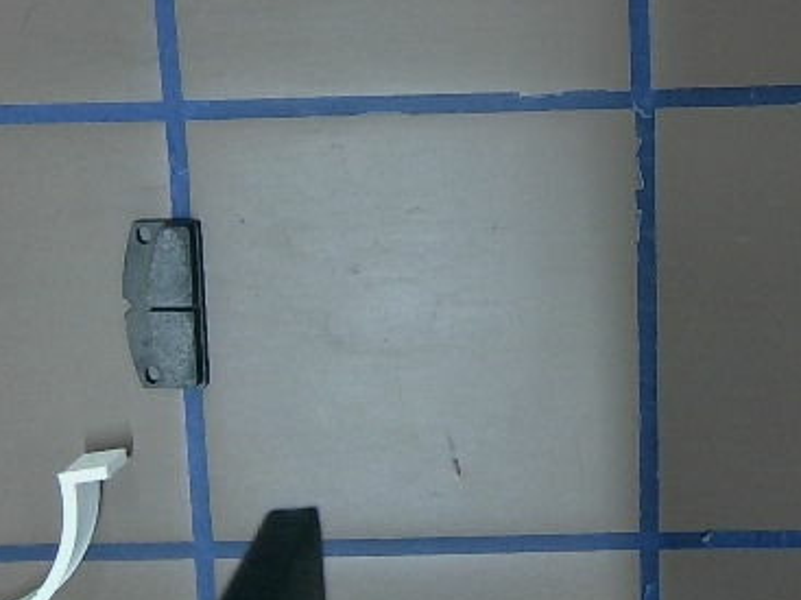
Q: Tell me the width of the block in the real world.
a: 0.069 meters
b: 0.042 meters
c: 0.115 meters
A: b
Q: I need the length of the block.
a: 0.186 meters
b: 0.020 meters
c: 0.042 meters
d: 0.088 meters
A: d
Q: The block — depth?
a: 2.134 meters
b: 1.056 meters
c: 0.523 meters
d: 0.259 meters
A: c
